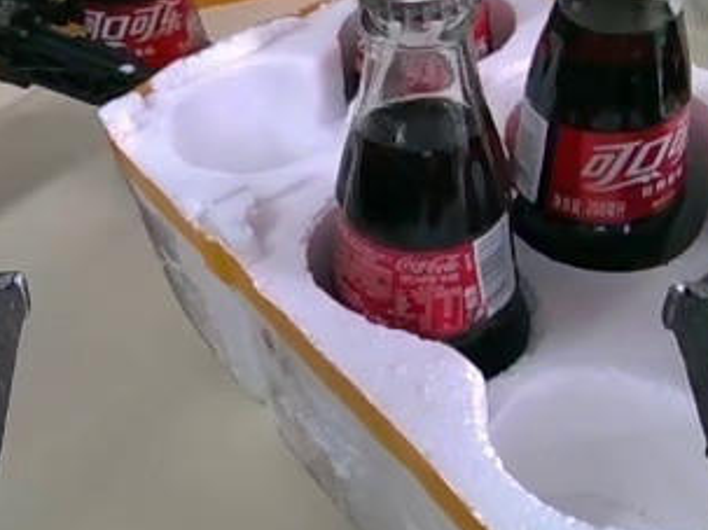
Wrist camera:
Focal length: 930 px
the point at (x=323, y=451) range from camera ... 11.8 inches
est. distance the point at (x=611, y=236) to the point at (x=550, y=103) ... 1.8 inches
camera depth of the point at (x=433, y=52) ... 9.1 inches
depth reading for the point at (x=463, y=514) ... 8.6 inches
